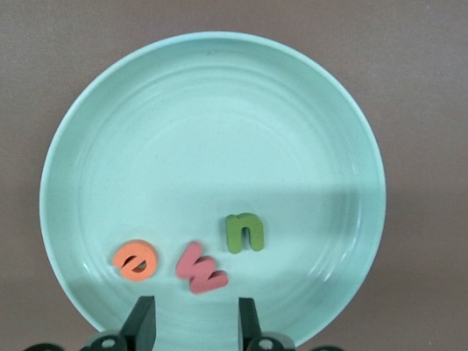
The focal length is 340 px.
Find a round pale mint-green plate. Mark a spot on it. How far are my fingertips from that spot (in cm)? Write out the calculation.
Where the fingertips would meet: pixel (198, 318), depth ≈ 16.4 cm
Round pale mint-green plate: pixel (205, 127), depth ≈ 20.3 cm
Ahead = object depth − fingertip depth = 20.3 − 16.4 = 3.9 cm
Right of the fingertips ≈ 0.2 cm
Down from the fingertips ≈ -10.0 cm
Distance = √(ahead² + right² + down²) = √(3.9² + 0.2² + (-10.0)²) = 10.7 cm
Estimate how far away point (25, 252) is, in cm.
21.3
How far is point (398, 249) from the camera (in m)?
0.23
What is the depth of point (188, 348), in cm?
21.8
